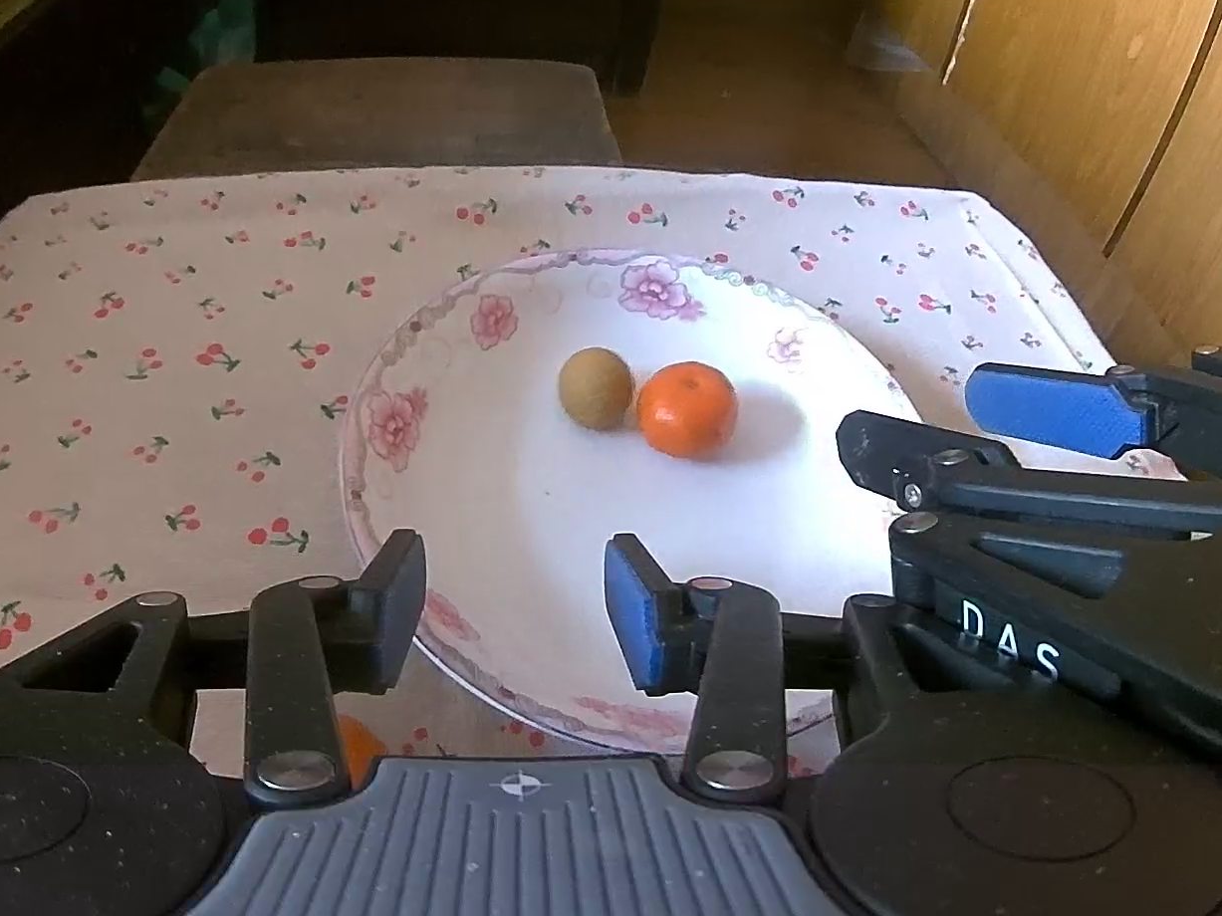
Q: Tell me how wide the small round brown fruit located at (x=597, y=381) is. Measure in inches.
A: roughly 1.0 in
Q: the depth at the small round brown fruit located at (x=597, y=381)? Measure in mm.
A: roughly 239 mm
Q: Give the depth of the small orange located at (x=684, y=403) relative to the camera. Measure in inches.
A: roughly 9.1 in
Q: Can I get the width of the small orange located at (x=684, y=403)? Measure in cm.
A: roughly 3.2 cm
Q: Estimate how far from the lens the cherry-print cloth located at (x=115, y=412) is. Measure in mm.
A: roughly 246 mm
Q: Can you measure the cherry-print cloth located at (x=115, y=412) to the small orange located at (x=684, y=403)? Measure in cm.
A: roughly 20.2 cm
